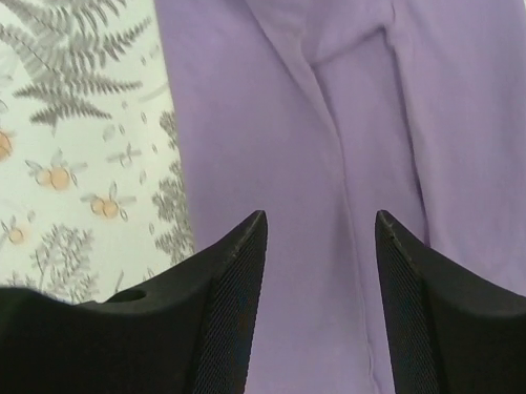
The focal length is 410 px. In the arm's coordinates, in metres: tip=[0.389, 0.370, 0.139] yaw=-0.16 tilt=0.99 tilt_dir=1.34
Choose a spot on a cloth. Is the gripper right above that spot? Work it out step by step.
Cloth: pixel (348, 47)
Spot straight below the gripper: (303, 217)
Offset right in the image ~ 0.027 m
Offset up in the image ~ 0.110 m
Image right, in the arm's axes = (cos(yaw), sin(yaw)) = (cos(-0.16), sin(-0.16)) = (0.987, -0.159)
Image up, in the arm's axes = (-sin(yaw), cos(yaw)) = (0.159, 0.987)
Move = offset right * image right + offset up * image up = 0.027 * (0.987, -0.159) + 0.110 * (0.159, 0.987) = (0.044, 0.104) m
Target = tip + move = (0.389, 0.370) + (0.044, 0.104) = (0.433, 0.474) m
Length of the move = sqrt(0.044**2 + 0.104**2) = 0.113 m
Lined up (within 0.02 m)? 0.113 >= 0.02, so no
